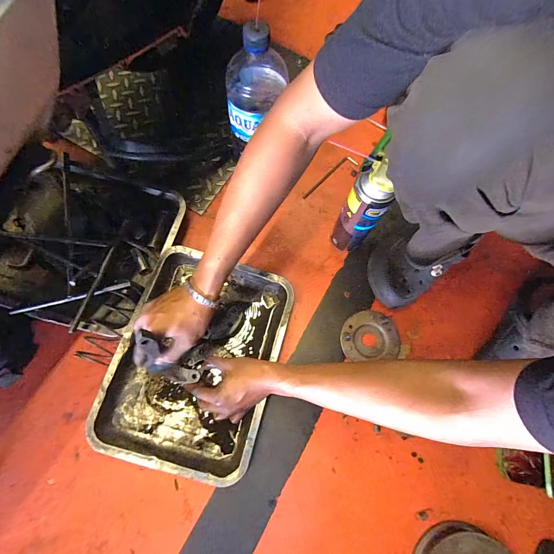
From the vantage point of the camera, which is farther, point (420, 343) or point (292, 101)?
point (420, 343)

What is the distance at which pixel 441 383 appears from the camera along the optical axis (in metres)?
0.318

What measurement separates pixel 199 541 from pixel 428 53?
678 millimetres

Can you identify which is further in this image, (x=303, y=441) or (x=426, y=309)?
(x=426, y=309)

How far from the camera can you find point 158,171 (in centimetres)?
62.2

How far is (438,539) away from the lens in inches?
18.38

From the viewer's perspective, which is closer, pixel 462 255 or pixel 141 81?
pixel 462 255

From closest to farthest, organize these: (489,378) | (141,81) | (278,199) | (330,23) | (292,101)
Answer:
(489,378) → (292,101) → (278,199) → (141,81) → (330,23)

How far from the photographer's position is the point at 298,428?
0.519 metres

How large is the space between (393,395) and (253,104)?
480 mm

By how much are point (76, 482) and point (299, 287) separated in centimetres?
50.0

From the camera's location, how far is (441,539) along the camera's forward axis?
467 mm

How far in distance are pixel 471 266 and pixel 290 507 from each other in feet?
1.822

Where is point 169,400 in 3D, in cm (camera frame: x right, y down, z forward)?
(-18.6, 21.4, 51.9)

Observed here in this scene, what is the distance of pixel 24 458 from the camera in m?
0.495

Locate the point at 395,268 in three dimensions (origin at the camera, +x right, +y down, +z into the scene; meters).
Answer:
(0.224, -0.016, 0.567)

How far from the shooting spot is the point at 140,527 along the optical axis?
47.6 centimetres

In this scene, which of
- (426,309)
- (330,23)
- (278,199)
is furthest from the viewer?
(330,23)

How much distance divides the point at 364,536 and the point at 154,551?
332mm

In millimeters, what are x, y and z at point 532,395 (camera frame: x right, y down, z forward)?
(206, 95, 242)

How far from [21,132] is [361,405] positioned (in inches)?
18.63

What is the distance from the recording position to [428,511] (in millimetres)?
489

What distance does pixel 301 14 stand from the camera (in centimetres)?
83.7
